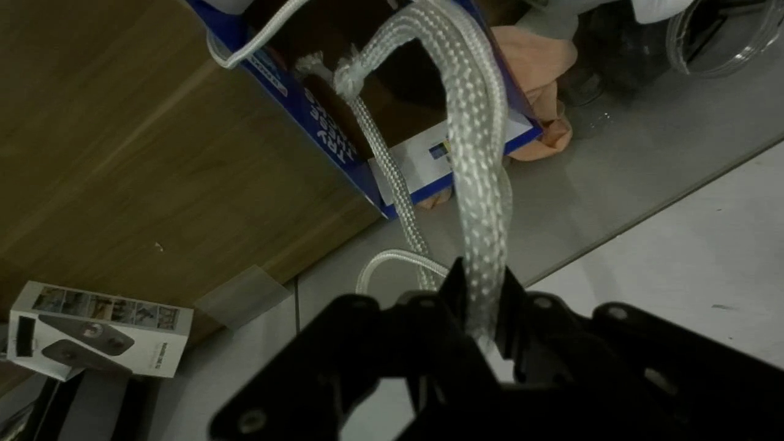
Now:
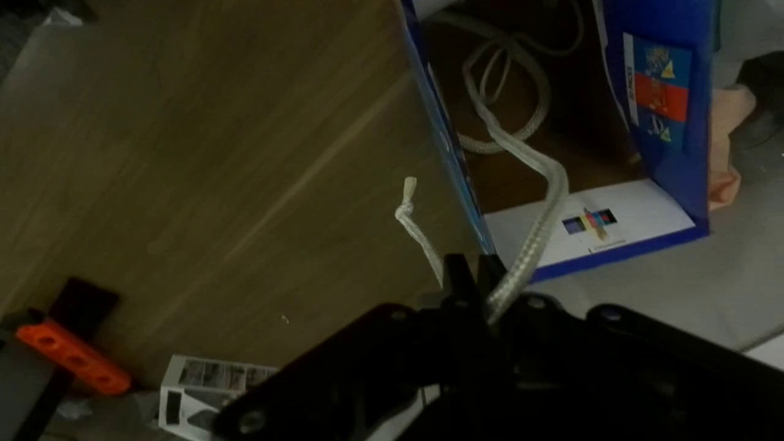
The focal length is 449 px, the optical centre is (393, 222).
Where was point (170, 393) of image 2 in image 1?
[22, 319]
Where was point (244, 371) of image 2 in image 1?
[111, 302]
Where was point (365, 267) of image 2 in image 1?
[244, 196]
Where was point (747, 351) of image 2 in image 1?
[558, 264]
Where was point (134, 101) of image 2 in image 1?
out of view
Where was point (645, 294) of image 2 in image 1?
hidden
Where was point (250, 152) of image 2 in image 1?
[121, 57]
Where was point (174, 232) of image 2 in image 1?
[31, 138]
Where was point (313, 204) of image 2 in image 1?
[190, 122]
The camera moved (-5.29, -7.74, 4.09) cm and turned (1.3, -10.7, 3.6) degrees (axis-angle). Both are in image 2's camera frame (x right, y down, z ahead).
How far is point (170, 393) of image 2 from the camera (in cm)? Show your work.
In image 1: (22, 319)
Lens distortion: small
Corrected for the turn = (22, 319) rotated by (-1.3, 10.7, -3.6) degrees = (150, 336)
Shift in y = 336 − 393 = -57 px
Pixels from centre = 336 − 222 = 114 px
Depth = (focal length × move down − pixels from centre × move ahead) ÷ shift = (449 × (-7.74) − 114 × 4.09) ÷ (-57) = (-3475.26 − 466.26) ÷ (-57) = -3941.52 ÷ (-57) = 69.1 cm
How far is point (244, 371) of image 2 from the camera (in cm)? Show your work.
In image 1: (111, 302)
Lens distortion: small
Corrected for the turn = (111, 302) rotated by (-1.3, 10.7, -3.6) degrees = (221, 319)
Shift in y = 319 − 371 = -52 px
Pixels from centre = 319 − 222 = 97 px
Depth = (focal length × move down − pixels from centre × move ahead) ÷ shift = (449 × (-7.74) − 97 × 4.09) ÷ (-52) = (-3475.26 − 396.73) ÷ (-52) = -3871.99 ÷ (-52) = 74.5 cm
